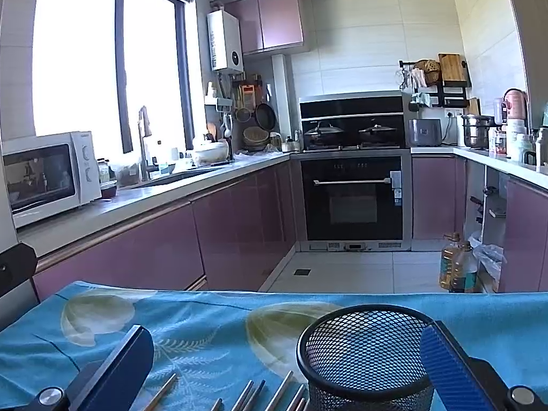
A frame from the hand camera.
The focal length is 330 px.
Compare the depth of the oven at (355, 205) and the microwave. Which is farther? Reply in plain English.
The oven is the more distant one.
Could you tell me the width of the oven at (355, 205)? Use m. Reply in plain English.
Close to 0.82 metres.
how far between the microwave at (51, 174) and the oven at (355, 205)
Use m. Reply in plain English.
The distance is about 2.04 metres.
